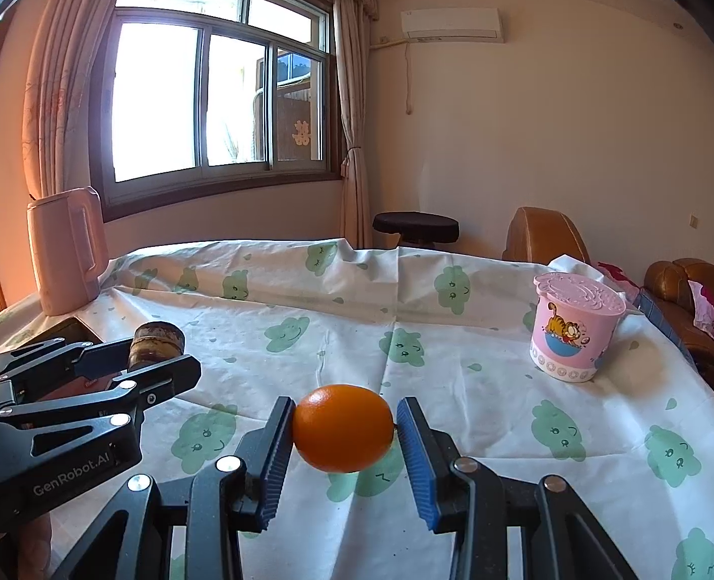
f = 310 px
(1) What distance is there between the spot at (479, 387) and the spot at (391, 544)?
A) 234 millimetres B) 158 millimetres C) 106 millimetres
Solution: B)
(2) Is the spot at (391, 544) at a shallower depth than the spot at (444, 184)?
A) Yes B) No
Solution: A)
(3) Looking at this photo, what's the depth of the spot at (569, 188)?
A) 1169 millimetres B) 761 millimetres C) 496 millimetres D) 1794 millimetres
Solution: D)
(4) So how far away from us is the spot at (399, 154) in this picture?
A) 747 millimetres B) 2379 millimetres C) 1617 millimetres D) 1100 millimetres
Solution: B)
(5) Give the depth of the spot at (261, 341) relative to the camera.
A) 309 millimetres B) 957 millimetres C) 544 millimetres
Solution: A)
